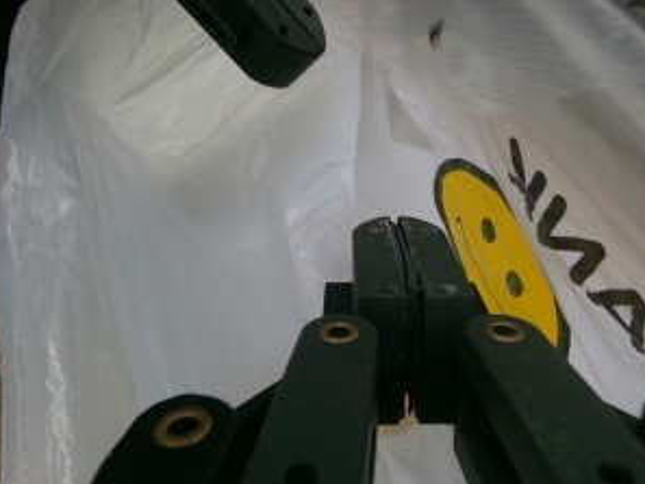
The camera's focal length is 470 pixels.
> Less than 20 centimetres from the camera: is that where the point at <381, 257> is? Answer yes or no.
yes
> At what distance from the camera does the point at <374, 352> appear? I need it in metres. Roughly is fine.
The point at <374, 352> sits about 0.07 metres away.
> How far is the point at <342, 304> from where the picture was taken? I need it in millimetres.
That's 93 millimetres.
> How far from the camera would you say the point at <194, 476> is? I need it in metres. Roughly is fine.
Roughly 0.05 metres from the viewpoint.
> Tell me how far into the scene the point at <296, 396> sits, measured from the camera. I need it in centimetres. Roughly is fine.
The point at <296, 396> sits about 6 centimetres away.
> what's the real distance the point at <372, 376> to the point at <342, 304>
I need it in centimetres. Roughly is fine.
3 centimetres or so.
